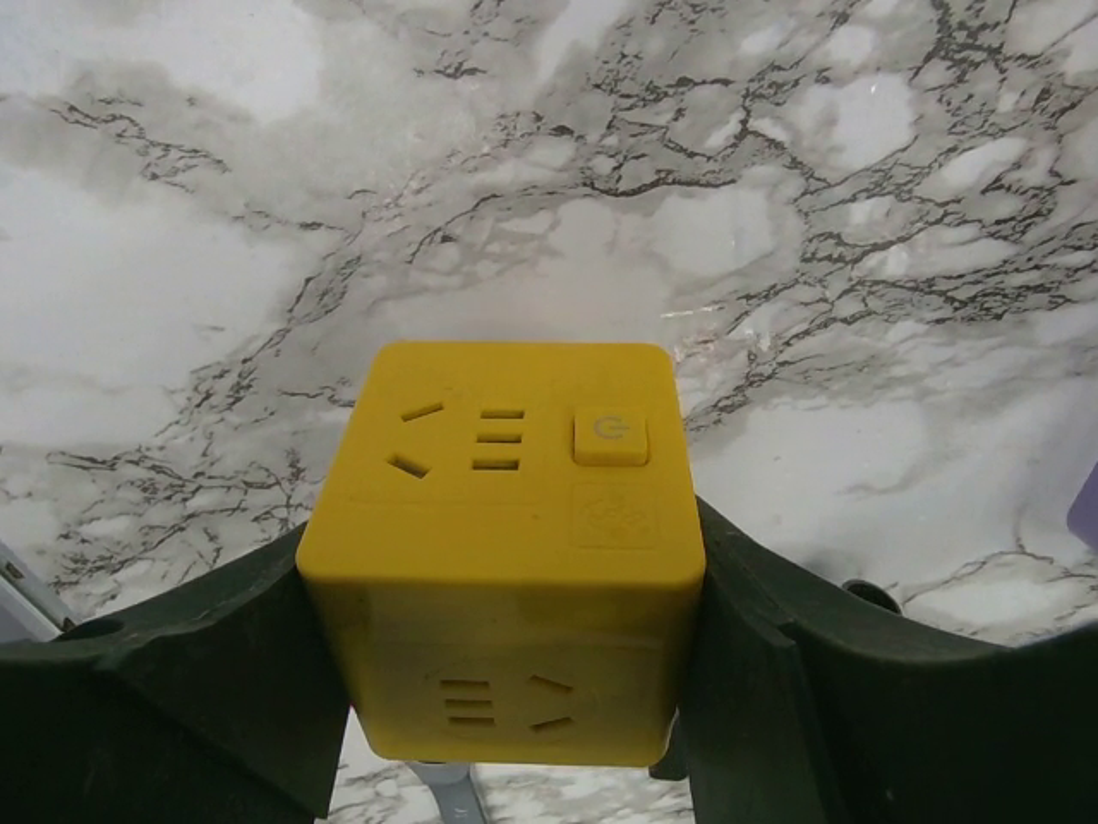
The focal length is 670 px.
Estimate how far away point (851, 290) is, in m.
0.184
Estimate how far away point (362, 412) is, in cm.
12.0
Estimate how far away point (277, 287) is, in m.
0.185
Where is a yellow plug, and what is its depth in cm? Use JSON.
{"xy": [501, 558], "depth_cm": 9.6}
